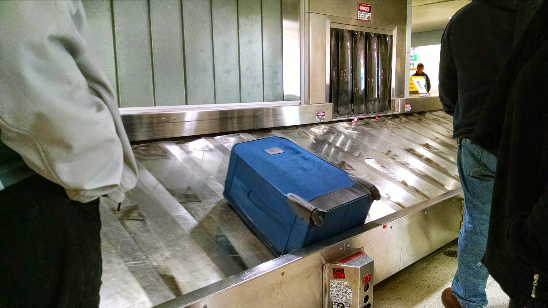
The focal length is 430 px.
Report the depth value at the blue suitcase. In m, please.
1.84m.
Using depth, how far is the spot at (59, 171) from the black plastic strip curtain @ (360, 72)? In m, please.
3.44m.
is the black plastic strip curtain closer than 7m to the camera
Yes.
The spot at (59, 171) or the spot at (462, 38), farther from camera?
The spot at (462, 38).
